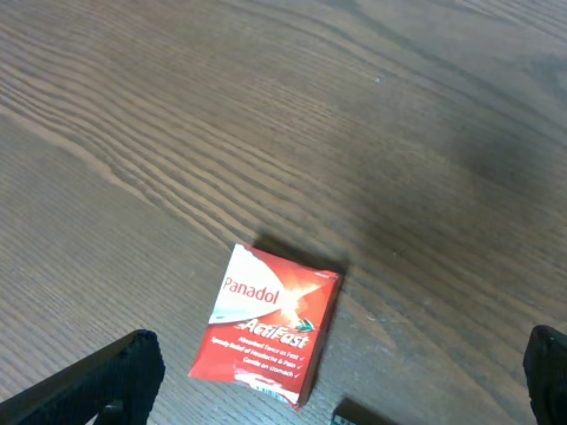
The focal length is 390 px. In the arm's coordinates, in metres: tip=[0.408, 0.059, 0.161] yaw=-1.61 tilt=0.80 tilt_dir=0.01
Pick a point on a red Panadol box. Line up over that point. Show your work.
Red Panadol box: pixel (264, 338)
Spot straight below the gripper: (344, 349)
Gap right in the image ≈ -0.047 m
Gap up in the image ≈ 0.006 m
Image right, in the arm's axes = (cos(yaw), sin(yaw)) = (cos(-1.61), sin(-1.61)) = (-0.039, -0.999)
Image up, in the arm's axes = (-sin(yaw), cos(yaw)) = (0.999, -0.039)
Move = gap right × image right + gap up × image up = -0.047 × (-0.039, -0.999) + 0.006 × (0.999, -0.039) = (0.008, 0.047) m
Target = tip + move = (0.408, 0.059) + (0.008, 0.047) = (0.416, 0.106) m
Length of the move = √(0.008² + 0.047²) = 0.048 m
Lined up before the move (within 0.02 m)? 0.048 ≥ 0.02, so no
